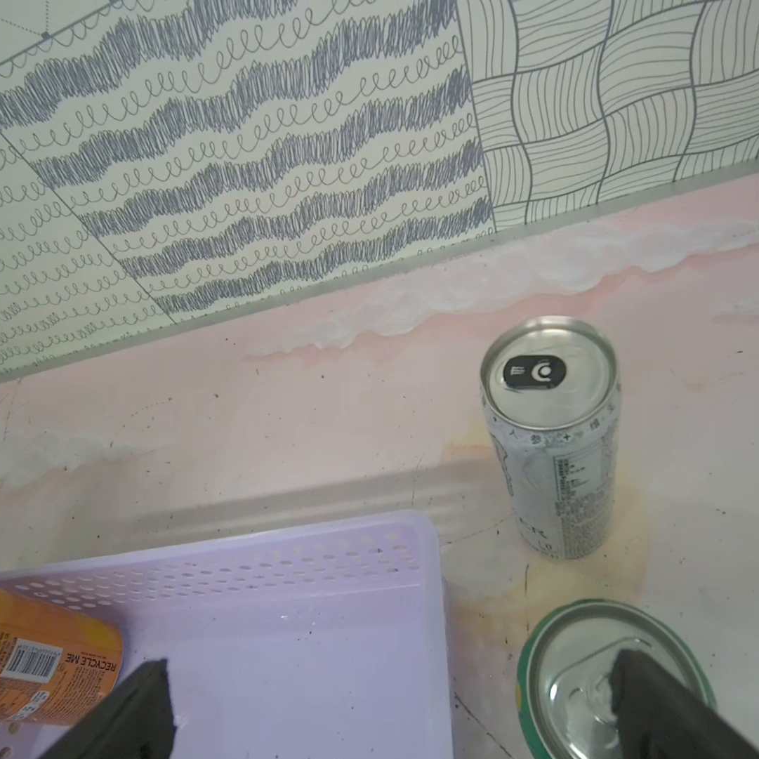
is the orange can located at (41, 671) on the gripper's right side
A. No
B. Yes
A
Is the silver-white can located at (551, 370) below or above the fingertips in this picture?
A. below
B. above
B
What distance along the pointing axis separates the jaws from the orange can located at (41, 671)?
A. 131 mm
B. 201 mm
A
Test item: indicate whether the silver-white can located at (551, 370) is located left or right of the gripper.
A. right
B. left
A
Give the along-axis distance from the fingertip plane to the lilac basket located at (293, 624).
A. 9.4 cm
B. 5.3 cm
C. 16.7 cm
C
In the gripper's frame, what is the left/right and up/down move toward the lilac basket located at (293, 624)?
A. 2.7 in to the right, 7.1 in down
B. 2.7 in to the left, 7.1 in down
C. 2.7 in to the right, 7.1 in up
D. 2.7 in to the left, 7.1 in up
B
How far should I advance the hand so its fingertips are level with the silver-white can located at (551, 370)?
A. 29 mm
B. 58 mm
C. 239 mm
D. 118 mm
D
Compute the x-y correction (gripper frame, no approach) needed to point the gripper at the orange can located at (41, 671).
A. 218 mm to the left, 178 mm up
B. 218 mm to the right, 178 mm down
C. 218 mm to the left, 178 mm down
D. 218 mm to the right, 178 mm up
C
